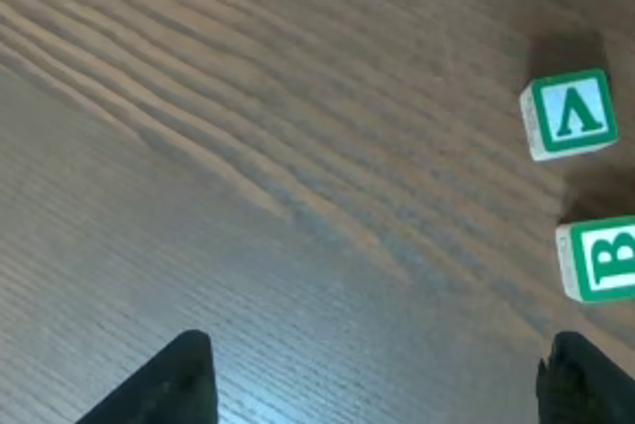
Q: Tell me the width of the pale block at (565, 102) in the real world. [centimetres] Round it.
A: 3
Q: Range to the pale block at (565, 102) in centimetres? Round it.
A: 28
